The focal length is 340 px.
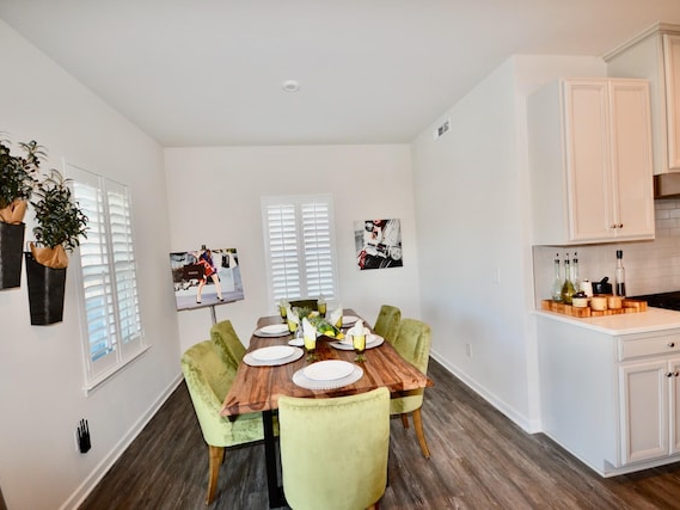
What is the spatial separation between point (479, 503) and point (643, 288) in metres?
2.24

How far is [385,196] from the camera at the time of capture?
15.2 ft

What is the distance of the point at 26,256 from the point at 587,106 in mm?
3538

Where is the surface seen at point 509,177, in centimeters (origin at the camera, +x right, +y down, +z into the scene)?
(133, -61, 268)

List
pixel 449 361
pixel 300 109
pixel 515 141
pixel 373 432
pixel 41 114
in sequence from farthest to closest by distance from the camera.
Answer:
pixel 449 361, pixel 300 109, pixel 515 141, pixel 41 114, pixel 373 432

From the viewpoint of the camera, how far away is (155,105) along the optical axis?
305cm

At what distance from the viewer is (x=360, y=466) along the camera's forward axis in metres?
1.46

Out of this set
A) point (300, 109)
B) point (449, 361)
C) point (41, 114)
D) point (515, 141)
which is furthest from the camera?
point (449, 361)

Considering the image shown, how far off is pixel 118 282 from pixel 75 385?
2.93 ft

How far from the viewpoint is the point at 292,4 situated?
1860 mm

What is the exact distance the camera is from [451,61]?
102 inches

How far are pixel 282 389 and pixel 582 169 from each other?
2.38 meters

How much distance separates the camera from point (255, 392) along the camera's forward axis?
5.75 ft

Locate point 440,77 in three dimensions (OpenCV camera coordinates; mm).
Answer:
(828, -1466, 2822)

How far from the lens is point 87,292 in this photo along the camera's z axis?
2.47 metres

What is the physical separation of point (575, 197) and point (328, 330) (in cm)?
189

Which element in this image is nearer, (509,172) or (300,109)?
(509,172)

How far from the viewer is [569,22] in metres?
2.18

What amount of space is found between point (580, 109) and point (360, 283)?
9.79 ft

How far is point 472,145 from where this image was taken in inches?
124

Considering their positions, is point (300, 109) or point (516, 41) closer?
point (516, 41)

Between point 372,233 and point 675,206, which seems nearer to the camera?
point 675,206

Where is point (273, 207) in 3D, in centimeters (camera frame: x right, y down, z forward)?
(-85, -61, 440)
